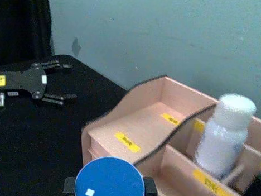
Input: Which sits in front relative to the camera, the tiered storage box seen at (150, 101) or the white bottle seen at (223, 136)?
Output: The white bottle sits closer.
Input: Work out how long the white bottle seen at (223, 136) is. Report lengths in inches.
Output: Somewhere around 3.8 in.
